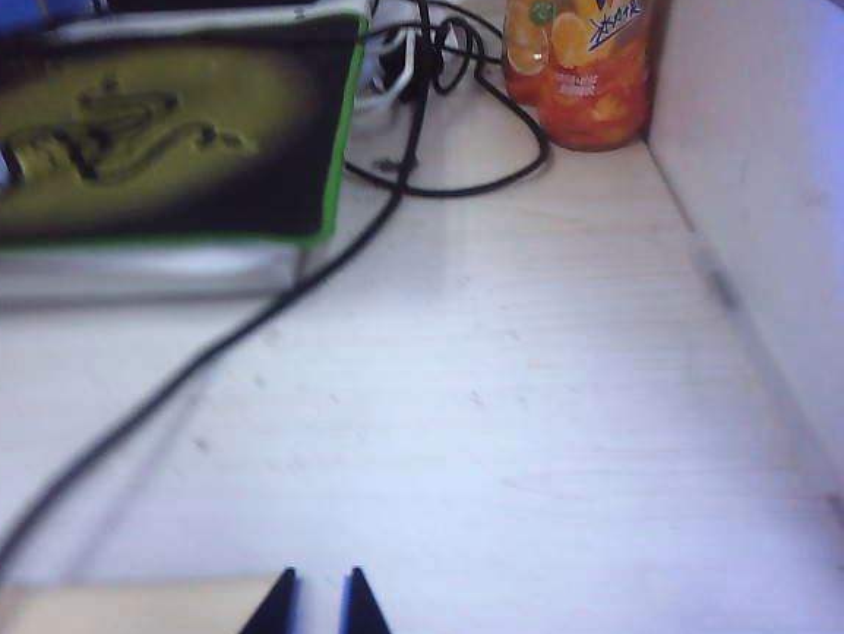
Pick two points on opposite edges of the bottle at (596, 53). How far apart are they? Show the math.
Real size ~ 5.3 cm
Edges: (550, 50), (645, 57)
Size in pixels = sqrt((645 - 550)**2 + (57 - 50)**2) = 95 px
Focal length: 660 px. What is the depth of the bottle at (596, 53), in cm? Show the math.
Depth = focal length * real size / size in pixels = 660 * 5.3 / 95 = 36.8 cm
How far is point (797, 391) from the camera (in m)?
0.254
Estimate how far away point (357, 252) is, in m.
0.359
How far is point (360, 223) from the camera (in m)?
0.381
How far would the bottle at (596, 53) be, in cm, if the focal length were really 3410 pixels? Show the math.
Depth = focal length * real size / size in pixels = 3410 * 5.3 / 95 = 190.2 cm
